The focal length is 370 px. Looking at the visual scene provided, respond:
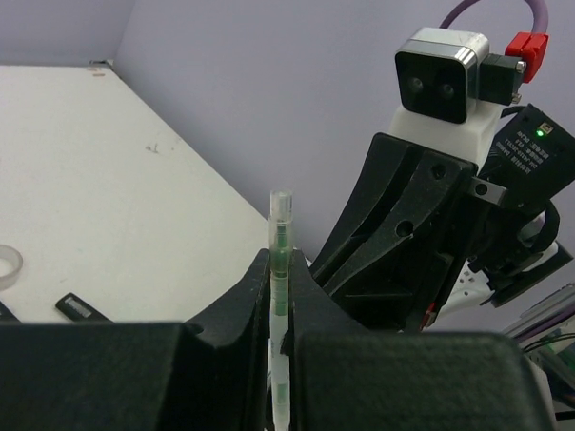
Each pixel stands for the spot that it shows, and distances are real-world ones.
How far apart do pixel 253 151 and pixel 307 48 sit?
0.235 m

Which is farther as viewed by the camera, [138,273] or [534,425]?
[138,273]

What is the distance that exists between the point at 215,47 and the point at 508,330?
0.786m

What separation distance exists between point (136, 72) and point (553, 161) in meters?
0.891

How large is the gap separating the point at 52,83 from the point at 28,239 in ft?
1.240

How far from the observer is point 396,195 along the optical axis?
0.197m

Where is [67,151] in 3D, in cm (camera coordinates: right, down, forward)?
(-35.9, -10.4, 61.1)

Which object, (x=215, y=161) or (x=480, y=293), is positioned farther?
(x=215, y=161)

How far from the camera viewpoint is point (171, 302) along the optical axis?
1.738 feet

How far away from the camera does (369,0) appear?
62.0cm

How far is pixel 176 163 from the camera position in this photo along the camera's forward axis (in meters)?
0.751

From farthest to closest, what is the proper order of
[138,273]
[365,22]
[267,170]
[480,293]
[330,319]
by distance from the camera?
[267,170], [365,22], [138,273], [480,293], [330,319]

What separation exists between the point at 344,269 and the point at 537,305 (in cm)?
60.4

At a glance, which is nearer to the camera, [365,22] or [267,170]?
[365,22]

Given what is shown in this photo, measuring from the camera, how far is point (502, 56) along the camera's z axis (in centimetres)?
17.7

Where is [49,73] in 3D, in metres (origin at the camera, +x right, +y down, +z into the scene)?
(-0.458, -0.272, 0.720)

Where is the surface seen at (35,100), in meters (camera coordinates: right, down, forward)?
(-0.437, -0.200, 0.652)

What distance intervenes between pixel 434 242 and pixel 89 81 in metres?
0.814

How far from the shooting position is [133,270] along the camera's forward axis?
1.739 feet

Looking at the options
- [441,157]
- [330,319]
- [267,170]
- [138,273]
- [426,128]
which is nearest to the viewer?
[330,319]

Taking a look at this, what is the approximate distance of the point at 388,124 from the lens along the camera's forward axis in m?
0.665

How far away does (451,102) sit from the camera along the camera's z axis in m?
0.189

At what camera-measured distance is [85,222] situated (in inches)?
21.25
